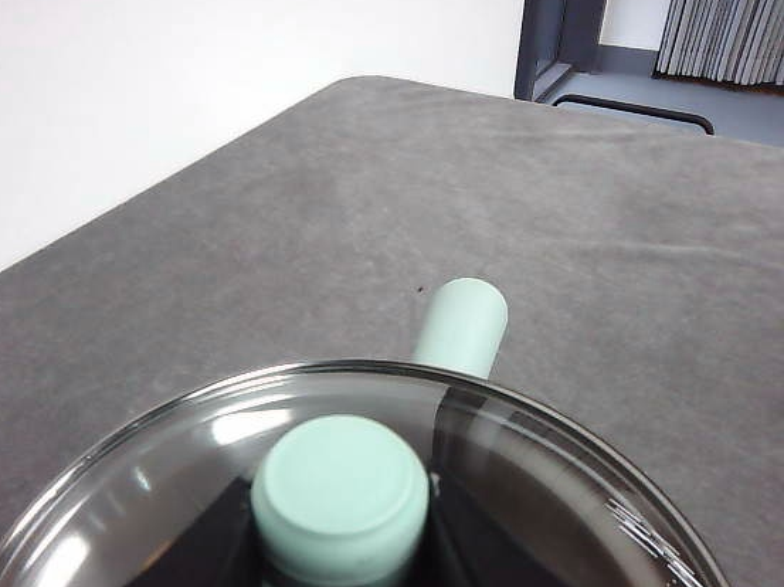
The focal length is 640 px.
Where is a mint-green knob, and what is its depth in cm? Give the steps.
Pixel: (340, 485)
Edge pixels: (253, 501), (427, 501)
Apparent size = 427 - 253 = 174 px
Real size ~ 2.7 cm
Distance = focal length * real size / apparent size = 640 * 2.7 / 174 = 9.9 cm
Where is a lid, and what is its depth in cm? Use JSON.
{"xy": [567, 499], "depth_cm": 16.9}
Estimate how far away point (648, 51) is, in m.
2.876
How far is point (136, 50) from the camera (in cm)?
52.8
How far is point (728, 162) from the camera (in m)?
0.589
